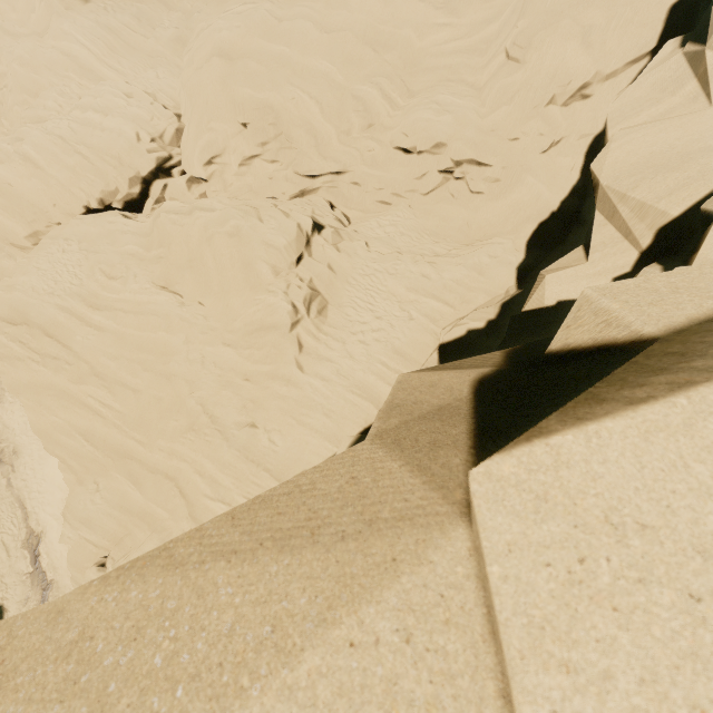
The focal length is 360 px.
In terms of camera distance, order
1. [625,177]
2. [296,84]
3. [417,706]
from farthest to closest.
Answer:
[296,84]
[625,177]
[417,706]

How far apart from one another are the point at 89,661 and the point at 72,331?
784 inches

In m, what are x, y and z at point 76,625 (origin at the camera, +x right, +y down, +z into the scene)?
(-0.51, 0.49, 0.65)

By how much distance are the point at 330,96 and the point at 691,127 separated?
15.4 metres

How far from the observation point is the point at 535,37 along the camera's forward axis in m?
12.2

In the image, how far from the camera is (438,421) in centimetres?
98

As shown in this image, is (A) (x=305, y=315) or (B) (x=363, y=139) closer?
(A) (x=305, y=315)

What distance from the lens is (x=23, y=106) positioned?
21438mm

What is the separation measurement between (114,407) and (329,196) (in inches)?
559

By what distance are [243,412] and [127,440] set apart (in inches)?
303

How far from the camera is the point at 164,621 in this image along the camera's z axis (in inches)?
23.1

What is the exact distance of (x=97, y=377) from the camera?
626 inches

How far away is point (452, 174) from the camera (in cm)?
1570

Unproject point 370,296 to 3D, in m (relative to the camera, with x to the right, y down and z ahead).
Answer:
(0.54, -2.33, 13.94)

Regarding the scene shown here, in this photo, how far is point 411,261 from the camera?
576 inches

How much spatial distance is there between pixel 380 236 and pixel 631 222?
42.1 feet

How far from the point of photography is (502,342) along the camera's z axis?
4.71 metres

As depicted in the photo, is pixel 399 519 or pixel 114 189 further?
pixel 114 189

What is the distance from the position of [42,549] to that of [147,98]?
25.7 meters

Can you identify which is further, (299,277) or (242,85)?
(242,85)

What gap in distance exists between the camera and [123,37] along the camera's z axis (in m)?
22.6

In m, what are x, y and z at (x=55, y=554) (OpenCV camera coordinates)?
(-16.48, 10.82, 19.50)

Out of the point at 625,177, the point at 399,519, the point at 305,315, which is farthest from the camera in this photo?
the point at 305,315
